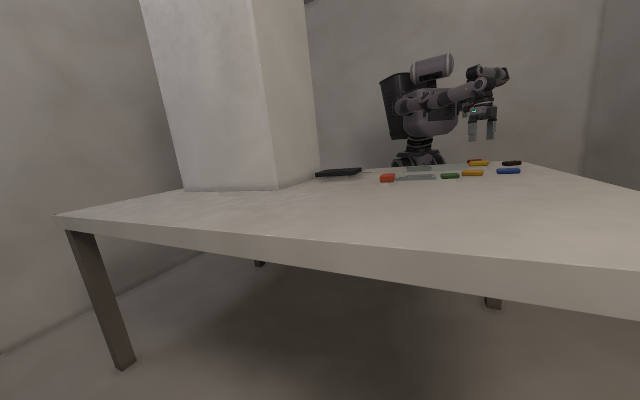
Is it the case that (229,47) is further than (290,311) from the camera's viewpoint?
No

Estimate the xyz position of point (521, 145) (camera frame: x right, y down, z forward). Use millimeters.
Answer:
(1873, -507, 2083)

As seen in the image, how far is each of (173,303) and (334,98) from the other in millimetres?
2560

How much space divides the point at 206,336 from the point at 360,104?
2.562 meters

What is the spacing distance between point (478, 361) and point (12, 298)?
2.333 metres

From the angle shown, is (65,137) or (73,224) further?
(65,137)

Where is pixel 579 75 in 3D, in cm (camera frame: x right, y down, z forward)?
(211.2, -101.3, 182.4)

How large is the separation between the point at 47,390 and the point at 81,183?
112.1cm

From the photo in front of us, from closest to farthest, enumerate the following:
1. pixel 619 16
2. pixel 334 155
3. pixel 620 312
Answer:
pixel 620 312, pixel 619 16, pixel 334 155

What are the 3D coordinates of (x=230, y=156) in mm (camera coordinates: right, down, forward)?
(-384, -187, 962)

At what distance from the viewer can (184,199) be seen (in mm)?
919

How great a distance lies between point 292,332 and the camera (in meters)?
1.131

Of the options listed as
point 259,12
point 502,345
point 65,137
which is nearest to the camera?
point 259,12

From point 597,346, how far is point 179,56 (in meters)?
2.087

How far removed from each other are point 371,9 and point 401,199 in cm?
269.8

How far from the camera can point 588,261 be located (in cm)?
22.8

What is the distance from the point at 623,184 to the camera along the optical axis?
59.39 inches

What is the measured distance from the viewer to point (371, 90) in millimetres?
2528

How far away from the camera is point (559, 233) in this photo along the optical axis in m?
0.294

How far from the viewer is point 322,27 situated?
2.595 m

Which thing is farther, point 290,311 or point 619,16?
point 619,16

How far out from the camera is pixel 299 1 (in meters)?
1.027

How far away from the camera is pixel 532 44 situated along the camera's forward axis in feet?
6.224
